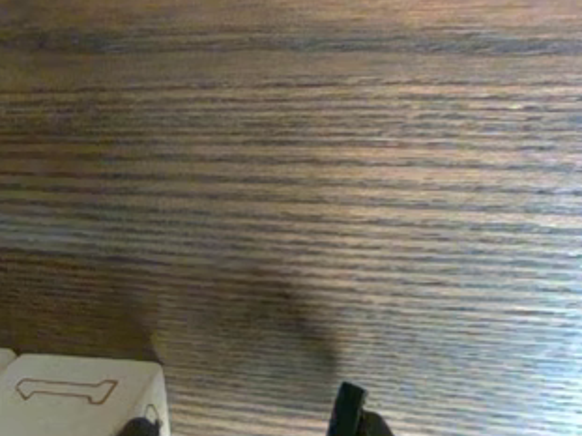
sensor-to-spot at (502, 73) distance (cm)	9.1
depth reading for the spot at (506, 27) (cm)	8.9
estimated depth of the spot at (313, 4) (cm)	9.1
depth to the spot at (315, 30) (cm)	9.2
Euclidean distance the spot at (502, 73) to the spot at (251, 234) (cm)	4.4
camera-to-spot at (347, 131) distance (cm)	9.5
